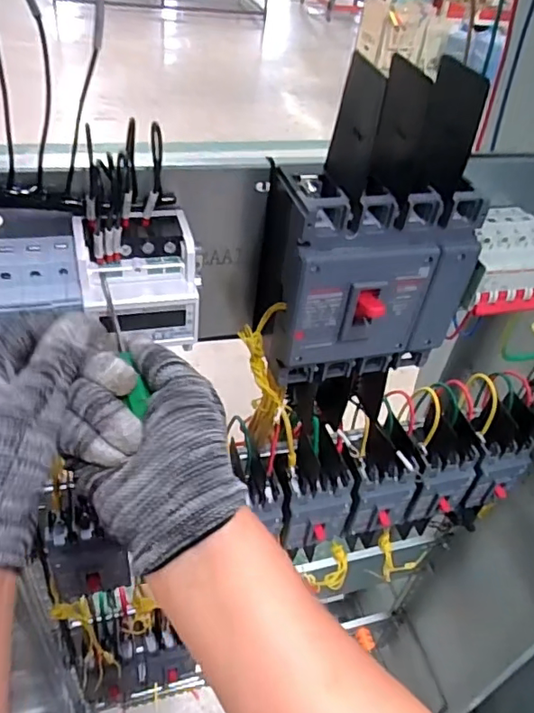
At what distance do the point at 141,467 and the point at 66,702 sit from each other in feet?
3.08

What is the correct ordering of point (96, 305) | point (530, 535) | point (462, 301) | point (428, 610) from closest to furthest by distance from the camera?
point (96, 305) → point (462, 301) → point (530, 535) → point (428, 610)

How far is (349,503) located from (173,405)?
0.41 meters

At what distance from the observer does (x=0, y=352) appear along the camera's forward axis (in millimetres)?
287

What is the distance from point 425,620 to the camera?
1067 millimetres

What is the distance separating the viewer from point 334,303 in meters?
0.40

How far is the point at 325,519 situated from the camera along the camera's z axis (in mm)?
634

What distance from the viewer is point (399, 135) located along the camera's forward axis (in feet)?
1.22

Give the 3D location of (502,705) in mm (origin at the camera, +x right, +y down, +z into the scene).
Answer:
(483, 714, 1138)

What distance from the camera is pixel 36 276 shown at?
35.4 cm

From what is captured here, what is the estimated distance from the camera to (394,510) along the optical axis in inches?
26.29

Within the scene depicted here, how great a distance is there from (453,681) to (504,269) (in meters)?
0.91

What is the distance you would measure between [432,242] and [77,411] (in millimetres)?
266

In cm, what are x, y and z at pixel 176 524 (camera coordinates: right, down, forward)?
(-4.2, 7.8, 25.7)

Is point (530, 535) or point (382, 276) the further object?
point (530, 535)

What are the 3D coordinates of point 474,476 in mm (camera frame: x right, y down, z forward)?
(252, 146, 677)

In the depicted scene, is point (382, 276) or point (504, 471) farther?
point (504, 471)

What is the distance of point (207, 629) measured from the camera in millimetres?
256

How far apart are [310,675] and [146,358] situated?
0.579 ft

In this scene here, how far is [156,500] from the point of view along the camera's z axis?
10.29 inches

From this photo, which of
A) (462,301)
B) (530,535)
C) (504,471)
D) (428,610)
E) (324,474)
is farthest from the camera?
(428,610)

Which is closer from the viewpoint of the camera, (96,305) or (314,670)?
(314,670)

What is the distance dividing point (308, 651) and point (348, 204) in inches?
10.24
